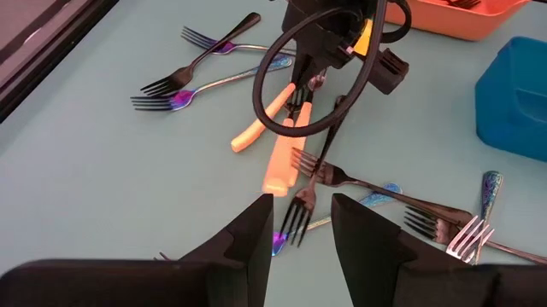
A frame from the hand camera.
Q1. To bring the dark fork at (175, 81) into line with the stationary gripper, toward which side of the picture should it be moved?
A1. right

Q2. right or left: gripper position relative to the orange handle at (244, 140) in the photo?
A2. right

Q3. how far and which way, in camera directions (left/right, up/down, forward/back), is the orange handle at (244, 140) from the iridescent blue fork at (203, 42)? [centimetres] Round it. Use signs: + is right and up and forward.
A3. [6, -14, -7]

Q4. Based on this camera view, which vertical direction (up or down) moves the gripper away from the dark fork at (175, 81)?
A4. down

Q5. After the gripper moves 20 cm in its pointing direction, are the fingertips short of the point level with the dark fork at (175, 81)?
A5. yes

